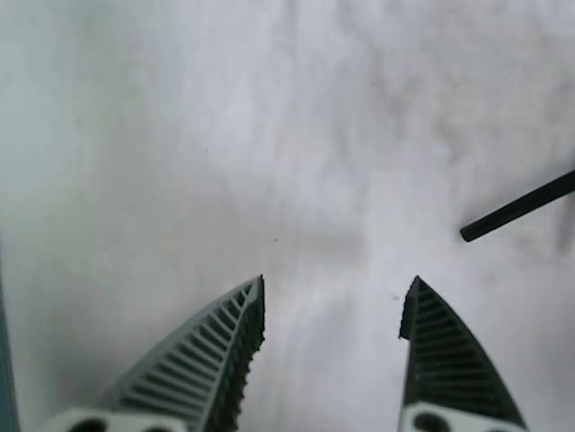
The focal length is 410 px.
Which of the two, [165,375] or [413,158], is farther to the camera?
[413,158]

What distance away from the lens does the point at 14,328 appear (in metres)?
0.16

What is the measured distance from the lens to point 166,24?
138 millimetres

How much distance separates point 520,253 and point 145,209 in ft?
0.41

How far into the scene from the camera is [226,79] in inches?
5.38

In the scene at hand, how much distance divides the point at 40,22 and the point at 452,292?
16.8cm

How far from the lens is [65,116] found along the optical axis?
5.78 inches

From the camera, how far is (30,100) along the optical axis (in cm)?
14.8

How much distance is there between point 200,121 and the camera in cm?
14.0

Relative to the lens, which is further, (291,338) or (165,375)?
(291,338)

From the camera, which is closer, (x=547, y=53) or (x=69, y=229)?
(x=547, y=53)

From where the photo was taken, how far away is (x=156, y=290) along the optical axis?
148 millimetres

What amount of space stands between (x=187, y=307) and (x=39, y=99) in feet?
0.30

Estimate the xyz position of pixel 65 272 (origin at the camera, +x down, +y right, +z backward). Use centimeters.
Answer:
(2.3, -7.9, -15.3)

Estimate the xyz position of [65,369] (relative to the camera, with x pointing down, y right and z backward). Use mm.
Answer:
(61, -82, -157)

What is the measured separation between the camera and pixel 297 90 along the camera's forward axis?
0.437 feet

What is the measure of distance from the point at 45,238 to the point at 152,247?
0.04 meters
